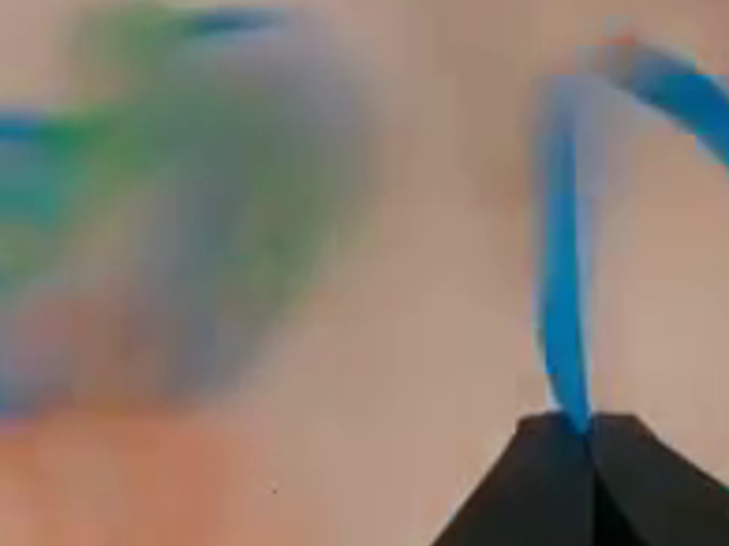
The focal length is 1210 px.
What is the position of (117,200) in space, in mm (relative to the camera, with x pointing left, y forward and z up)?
(48, 245, 14)

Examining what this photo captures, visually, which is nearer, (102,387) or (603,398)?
(603,398)

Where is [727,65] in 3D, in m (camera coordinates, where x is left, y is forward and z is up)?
(-0.065, 0.213, 0.037)

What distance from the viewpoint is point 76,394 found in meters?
0.235

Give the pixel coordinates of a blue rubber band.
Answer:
(715, 271)

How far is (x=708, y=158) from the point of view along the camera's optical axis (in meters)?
0.209

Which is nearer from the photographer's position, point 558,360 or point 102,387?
point 558,360

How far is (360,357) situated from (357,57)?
6.0 centimetres

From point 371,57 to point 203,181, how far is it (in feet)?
0.133

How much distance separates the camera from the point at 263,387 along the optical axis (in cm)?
22.3

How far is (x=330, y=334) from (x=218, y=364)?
2.2 cm

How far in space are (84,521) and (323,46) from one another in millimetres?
101

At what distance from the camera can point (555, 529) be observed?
0.081 metres

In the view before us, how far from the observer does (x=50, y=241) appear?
0.247 m

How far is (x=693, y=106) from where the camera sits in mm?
213

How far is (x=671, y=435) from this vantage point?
198 mm

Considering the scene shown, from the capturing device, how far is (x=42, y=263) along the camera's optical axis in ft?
0.808
